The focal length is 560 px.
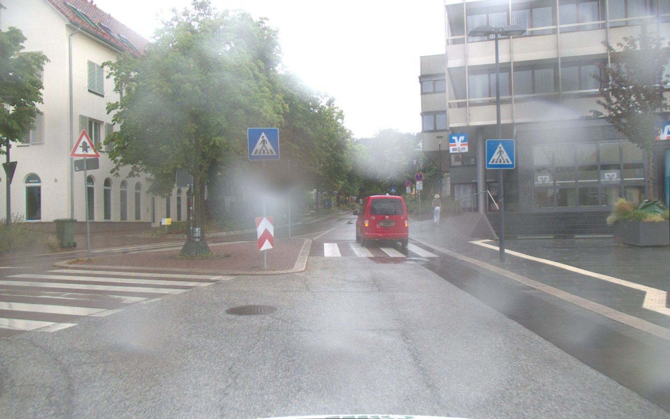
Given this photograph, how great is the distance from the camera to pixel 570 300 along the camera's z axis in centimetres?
930

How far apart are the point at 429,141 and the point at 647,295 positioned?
45502 mm

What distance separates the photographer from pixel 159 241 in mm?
24957

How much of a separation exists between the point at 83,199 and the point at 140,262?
17.5m

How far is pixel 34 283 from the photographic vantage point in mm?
11650

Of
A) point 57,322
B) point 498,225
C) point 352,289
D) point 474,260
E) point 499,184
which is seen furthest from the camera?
point 499,184

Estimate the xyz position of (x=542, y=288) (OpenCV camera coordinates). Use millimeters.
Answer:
(3779, 1480, 10552)

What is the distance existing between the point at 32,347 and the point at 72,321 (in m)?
1.33

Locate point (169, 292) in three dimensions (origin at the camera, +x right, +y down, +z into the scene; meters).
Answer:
(-3.11, 1.49, 10.23)

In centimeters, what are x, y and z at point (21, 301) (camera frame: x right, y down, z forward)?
(-544, 155, 958)

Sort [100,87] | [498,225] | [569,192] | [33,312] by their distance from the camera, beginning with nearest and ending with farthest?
[33,312], [498,225], [569,192], [100,87]

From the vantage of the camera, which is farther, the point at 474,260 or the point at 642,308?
the point at 474,260

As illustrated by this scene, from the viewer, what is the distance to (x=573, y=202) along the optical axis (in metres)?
27.4

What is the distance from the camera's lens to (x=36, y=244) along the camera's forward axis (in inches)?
760

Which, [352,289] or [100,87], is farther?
[100,87]

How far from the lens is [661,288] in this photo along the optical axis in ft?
32.1

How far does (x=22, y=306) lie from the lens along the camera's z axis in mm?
9165

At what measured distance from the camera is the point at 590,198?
2721 centimetres

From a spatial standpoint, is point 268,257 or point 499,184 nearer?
point 268,257

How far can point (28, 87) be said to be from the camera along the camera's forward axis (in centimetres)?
1856

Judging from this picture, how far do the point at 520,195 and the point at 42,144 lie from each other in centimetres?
2468

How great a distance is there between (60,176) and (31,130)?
8931mm

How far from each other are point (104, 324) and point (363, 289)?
4607 millimetres
